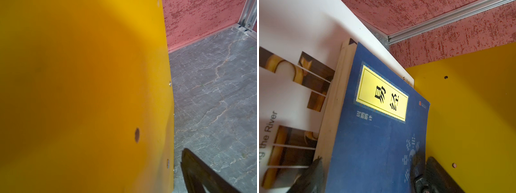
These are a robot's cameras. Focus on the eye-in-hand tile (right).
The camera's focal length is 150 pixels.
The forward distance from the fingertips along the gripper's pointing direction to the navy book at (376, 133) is 40 millimetres.
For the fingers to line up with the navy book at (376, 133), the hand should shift 2 millimetres to the right.
